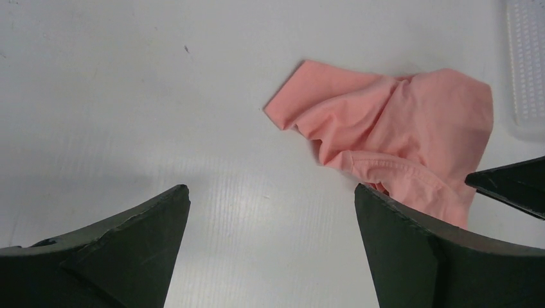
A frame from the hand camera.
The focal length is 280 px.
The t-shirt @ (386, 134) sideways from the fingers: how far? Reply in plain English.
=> 5.2 inches to the right, approximately.
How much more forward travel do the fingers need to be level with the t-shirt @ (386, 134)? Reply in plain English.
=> The t-shirt @ (386, 134): 5.7 inches.
